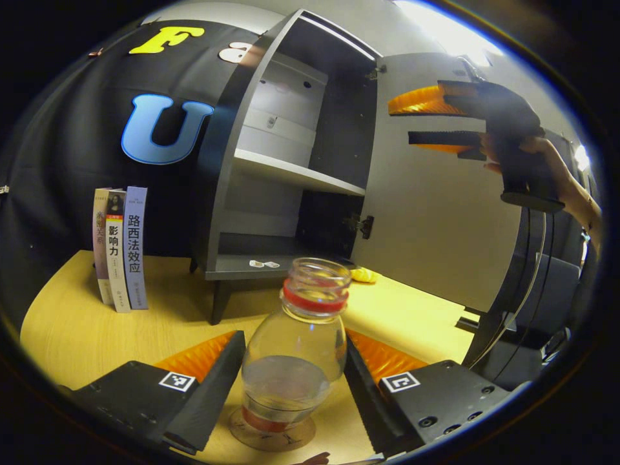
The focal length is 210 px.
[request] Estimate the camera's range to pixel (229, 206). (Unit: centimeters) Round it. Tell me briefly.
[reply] Pixel (229, 206) has a depth from the camera of 56 cm.
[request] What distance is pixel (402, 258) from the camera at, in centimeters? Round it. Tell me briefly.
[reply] In this image, the depth of pixel (402, 258) is roughly 43 cm.
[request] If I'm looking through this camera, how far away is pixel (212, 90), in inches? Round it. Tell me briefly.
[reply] The camera is separated from pixel (212, 90) by 21 in.
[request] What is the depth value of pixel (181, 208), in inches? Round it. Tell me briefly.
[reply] Pixel (181, 208) appears at a camera distance of 24 in.
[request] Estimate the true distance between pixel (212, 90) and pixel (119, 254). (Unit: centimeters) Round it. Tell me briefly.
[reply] The actual distance between pixel (212, 90) and pixel (119, 254) is close to 74 cm.
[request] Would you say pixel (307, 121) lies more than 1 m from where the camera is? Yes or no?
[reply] no
